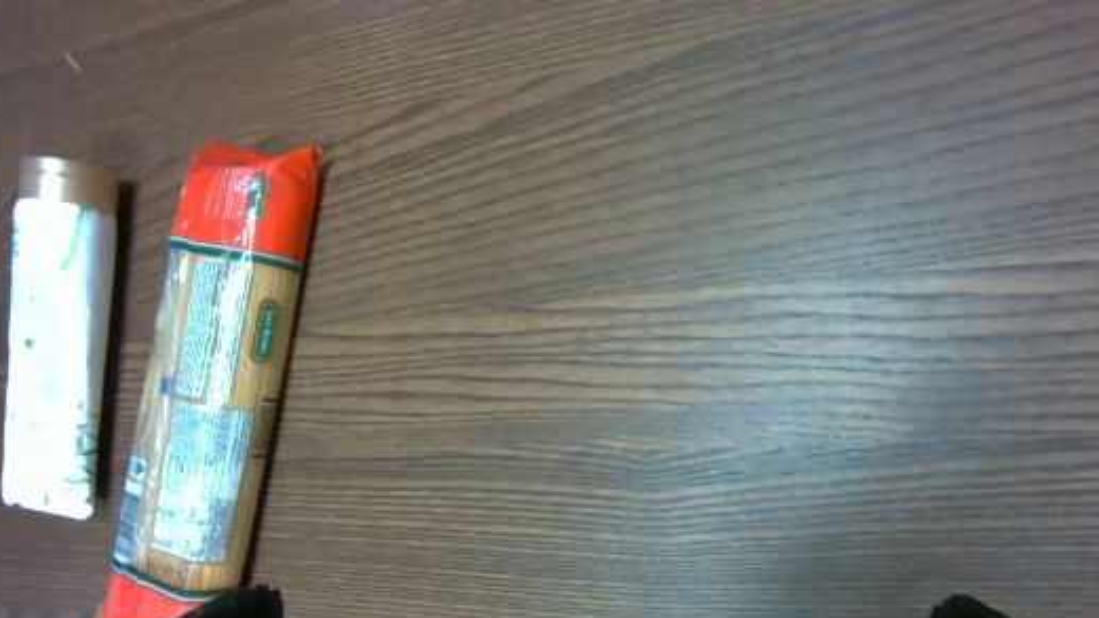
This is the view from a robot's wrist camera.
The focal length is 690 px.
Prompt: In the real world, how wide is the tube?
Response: 2.5 inches

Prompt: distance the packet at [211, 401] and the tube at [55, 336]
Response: 5.2 inches

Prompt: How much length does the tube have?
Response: 8.5 inches

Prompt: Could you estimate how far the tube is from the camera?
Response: 15.9 inches

